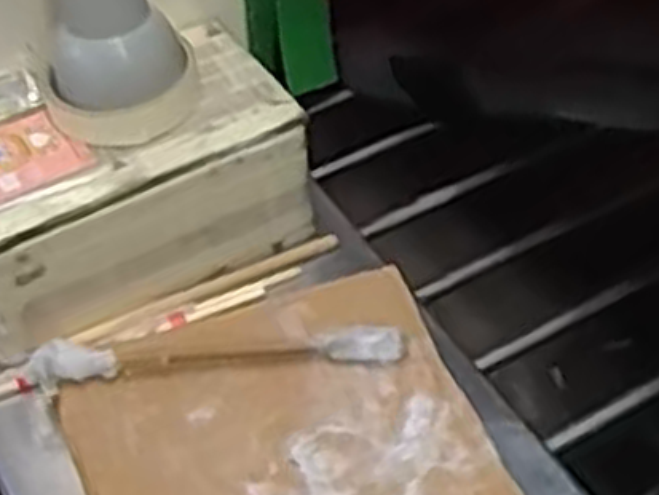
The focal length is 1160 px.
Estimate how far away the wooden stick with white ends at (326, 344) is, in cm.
59.4
